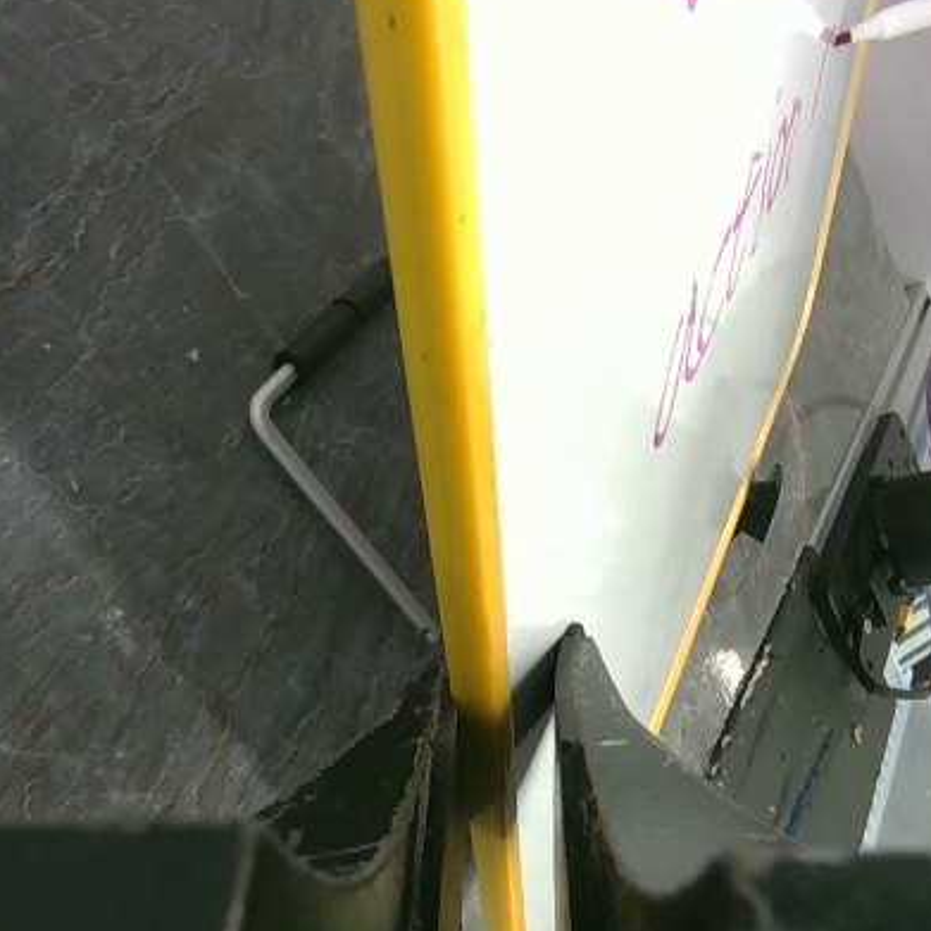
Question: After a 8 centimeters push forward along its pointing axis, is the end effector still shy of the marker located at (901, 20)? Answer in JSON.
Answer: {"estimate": true}

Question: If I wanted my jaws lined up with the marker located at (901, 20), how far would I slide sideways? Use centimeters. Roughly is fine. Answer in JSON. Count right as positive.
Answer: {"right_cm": 11}

